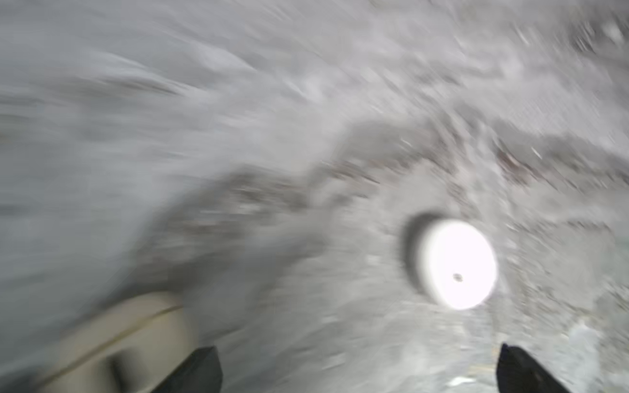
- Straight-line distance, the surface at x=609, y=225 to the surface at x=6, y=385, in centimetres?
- Approximately 35.5 cm
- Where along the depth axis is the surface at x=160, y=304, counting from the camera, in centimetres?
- Approximately 16.7 cm
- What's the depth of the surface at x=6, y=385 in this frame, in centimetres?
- Approximately 17.4 cm
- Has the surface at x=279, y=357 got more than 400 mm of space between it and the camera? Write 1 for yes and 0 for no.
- 0
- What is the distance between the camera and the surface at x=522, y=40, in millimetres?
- Approximately 254 mm
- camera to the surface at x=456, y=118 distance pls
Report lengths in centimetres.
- Approximately 22.6 cm
